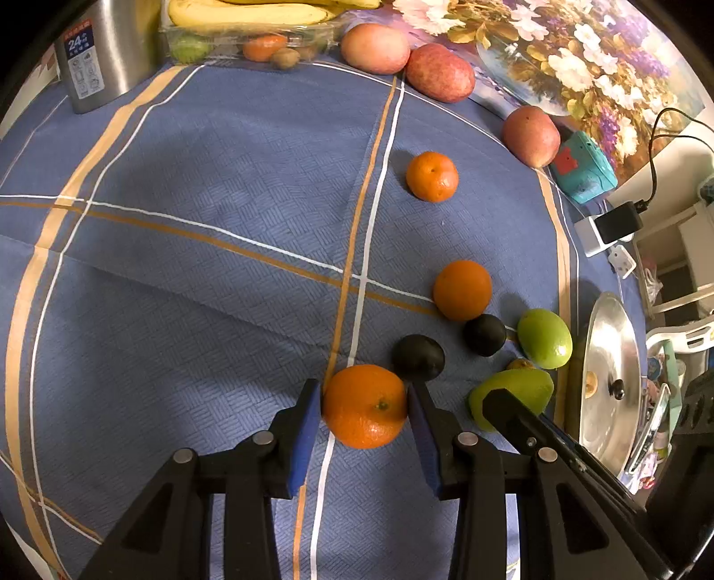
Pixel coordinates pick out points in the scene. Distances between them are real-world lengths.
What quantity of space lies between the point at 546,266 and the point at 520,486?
217 mm

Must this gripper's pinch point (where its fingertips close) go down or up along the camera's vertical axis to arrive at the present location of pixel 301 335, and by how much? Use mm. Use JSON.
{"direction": "up", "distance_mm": 24}

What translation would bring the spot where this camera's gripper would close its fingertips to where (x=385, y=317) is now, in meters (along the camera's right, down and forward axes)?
(0.014, -0.033, 0.021)

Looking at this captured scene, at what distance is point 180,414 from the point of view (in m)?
0.107

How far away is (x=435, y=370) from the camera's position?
0.441 ft

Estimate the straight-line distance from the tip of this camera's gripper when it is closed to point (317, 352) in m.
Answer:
0.027

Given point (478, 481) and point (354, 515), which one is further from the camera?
point (354, 515)

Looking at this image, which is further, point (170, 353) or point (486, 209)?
point (486, 209)

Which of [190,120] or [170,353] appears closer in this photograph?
[170,353]

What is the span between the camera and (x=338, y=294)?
5.73 inches

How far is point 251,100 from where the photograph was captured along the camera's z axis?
15.5 centimetres

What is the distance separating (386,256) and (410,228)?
0.095 feet

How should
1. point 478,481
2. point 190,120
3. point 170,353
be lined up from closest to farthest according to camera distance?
point 478,481
point 170,353
point 190,120

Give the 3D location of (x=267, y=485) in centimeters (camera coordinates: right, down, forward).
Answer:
(-2.6, 4.9, 6.3)

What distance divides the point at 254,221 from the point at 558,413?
0.278 meters

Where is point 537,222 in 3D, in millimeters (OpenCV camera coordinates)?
(177, -92, 222)

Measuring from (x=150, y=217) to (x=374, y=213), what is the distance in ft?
0.460

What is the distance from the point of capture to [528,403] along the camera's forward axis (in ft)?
0.418

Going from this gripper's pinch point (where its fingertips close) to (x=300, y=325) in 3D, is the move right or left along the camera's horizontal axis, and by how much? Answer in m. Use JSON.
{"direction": "left", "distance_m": 0.030}

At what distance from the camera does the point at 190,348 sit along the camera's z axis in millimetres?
116

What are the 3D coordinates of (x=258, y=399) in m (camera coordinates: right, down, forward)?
(-0.050, 0.041, 0.122)

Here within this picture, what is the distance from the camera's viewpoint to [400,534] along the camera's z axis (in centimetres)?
12.5

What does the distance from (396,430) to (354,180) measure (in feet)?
0.493

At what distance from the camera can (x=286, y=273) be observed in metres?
0.139

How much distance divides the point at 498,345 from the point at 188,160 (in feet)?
0.761

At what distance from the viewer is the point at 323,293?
0.470 feet

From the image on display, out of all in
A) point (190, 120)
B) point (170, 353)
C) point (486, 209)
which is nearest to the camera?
point (170, 353)
